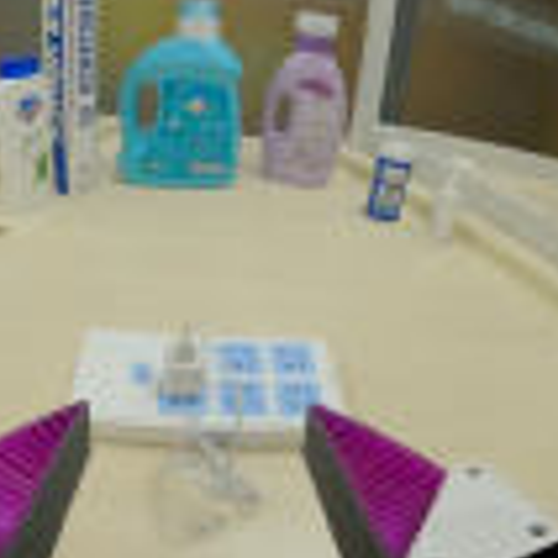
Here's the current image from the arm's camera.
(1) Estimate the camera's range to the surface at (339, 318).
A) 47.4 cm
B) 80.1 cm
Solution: A
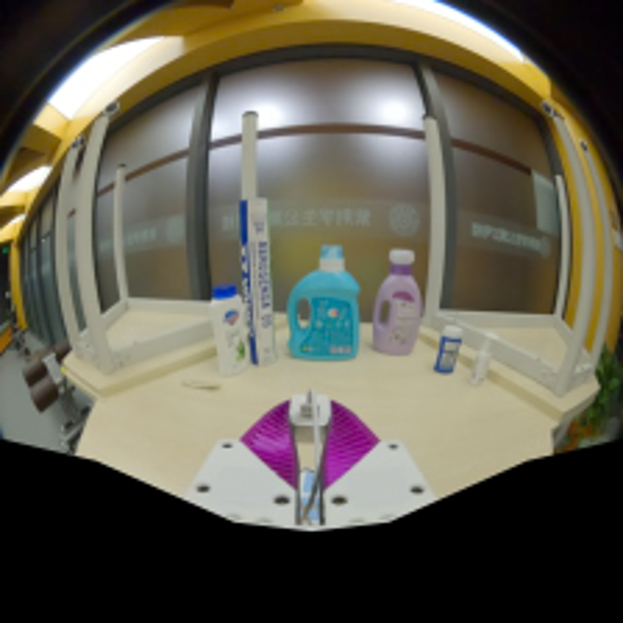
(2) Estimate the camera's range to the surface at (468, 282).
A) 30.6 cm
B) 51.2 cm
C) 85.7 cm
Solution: C
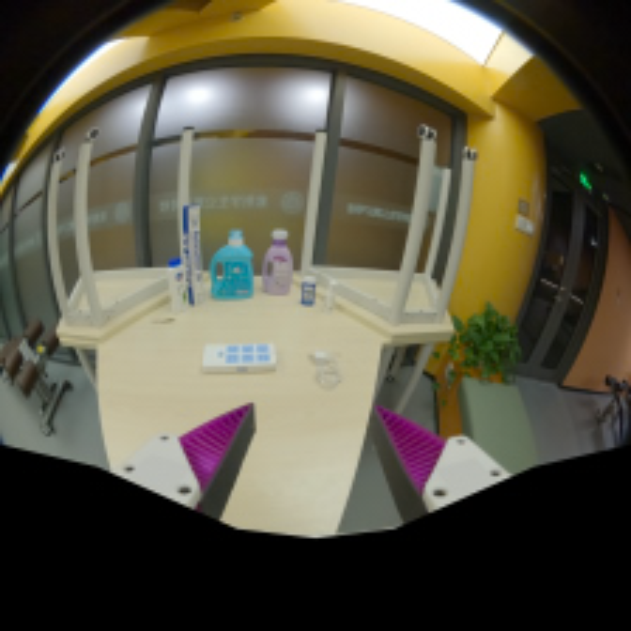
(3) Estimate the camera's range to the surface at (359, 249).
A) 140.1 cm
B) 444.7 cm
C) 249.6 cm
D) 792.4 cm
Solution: A
